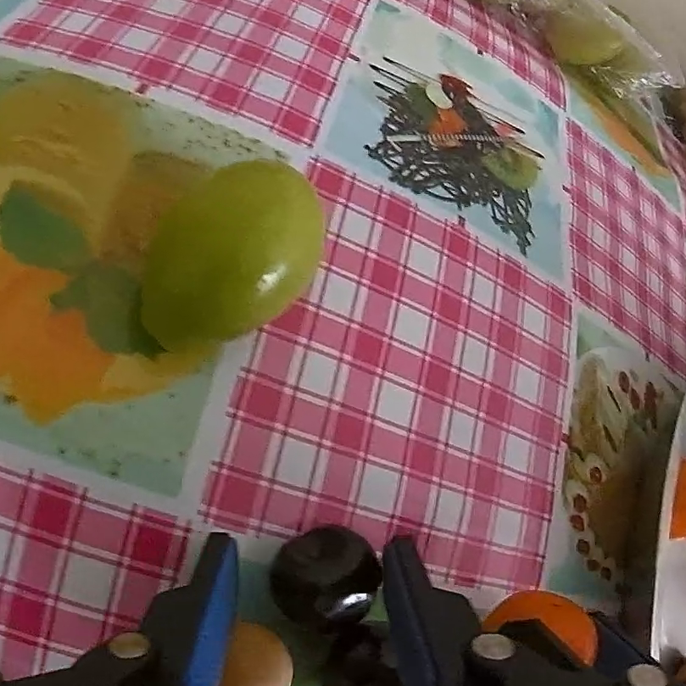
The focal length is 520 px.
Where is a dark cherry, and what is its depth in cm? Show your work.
Location: (326, 573)
Edges: (303, 625), (347, 529)
Span in pixels = sqrt((347 - 303)^2 + (625 - 529)^2) = 106 px
True span ≈ 2.7 cm
Depth = focal length * true span / span in pixels = 520 * 2.7 / 106 = 13.2 cm
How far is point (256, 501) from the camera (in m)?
0.14
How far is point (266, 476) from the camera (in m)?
0.14
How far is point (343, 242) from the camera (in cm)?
16.1
